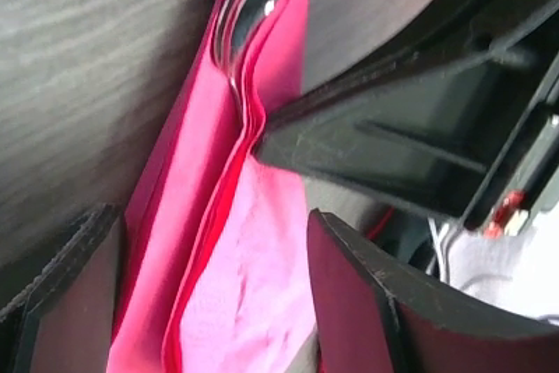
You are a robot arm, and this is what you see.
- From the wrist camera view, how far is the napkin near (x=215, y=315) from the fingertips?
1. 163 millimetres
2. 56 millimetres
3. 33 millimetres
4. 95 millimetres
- 2
